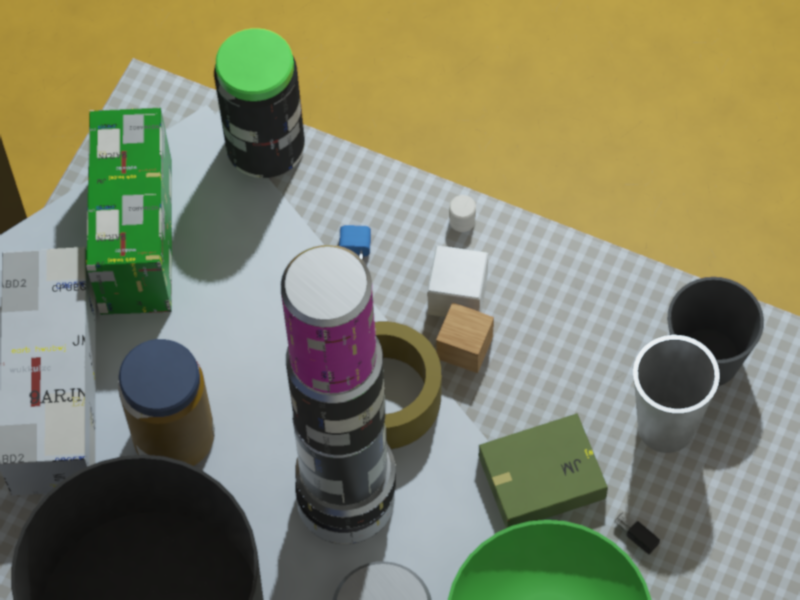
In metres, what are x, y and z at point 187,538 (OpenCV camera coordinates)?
(-0.183, 0.205, 2.087)

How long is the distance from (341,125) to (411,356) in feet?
3.229

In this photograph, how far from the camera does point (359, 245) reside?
2195 mm

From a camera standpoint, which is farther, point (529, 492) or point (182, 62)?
point (182, 62)

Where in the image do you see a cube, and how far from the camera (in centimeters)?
(465,337), 213.0 centimeters

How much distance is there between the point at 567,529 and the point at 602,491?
5.3 centimetres

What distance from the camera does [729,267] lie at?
298.0cm

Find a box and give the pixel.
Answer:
[46,368]

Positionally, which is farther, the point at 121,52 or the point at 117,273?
the point at 121,52

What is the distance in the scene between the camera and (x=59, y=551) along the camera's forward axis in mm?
2069

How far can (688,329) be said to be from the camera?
215.9 centimetres

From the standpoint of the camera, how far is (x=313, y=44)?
3139 mm

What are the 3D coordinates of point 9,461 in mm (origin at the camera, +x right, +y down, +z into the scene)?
(-330, 136, 2051)

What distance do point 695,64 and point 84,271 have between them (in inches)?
47.73

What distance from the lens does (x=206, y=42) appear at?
314.4 cm

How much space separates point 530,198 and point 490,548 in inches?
41.01

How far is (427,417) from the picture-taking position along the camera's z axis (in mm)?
2107

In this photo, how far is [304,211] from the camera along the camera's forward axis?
223.5 cm

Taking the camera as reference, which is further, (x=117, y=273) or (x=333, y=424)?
(x=117, y=273)
